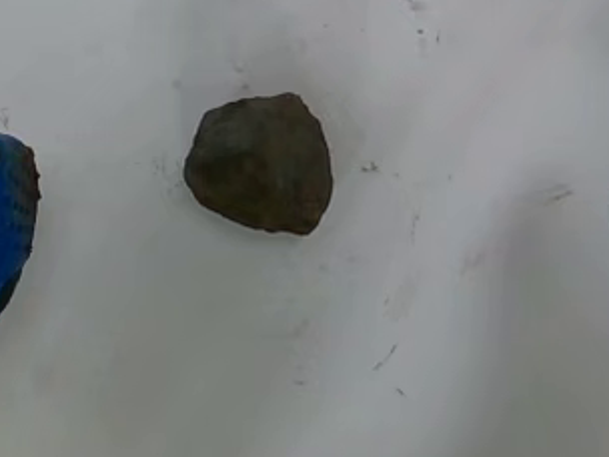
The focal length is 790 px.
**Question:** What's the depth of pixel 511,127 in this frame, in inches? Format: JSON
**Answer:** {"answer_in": 5.8}

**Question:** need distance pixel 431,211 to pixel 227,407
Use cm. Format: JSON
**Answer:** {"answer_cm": 5.9}

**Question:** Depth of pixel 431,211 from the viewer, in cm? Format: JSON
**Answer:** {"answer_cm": 15.3}

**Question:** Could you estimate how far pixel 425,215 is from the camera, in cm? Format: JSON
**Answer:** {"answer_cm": 15.3}

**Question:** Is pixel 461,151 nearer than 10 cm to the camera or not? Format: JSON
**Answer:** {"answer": false}

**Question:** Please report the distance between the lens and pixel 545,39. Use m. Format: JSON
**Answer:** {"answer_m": 0.142}

